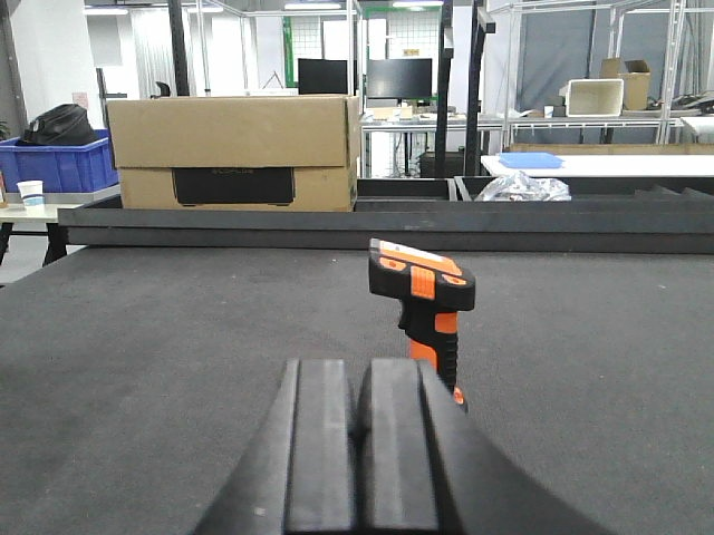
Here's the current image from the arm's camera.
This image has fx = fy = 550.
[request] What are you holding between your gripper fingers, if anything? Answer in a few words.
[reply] Nothing that can be seen.
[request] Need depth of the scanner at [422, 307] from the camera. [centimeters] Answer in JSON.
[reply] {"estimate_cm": 49.7}
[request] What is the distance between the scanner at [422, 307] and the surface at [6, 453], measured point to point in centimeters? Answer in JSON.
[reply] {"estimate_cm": 40.9}
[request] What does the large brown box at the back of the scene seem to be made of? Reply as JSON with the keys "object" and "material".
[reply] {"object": "large brown box", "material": "cardboard"}
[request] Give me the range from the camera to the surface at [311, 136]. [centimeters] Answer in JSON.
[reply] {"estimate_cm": 108.8}
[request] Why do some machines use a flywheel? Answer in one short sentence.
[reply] A flywheel stores rotational energy and helps keep the machine's speed steady.
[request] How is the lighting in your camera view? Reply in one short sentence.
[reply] The scene is brightly and evenly lit, with some washed-out white areas in the background.
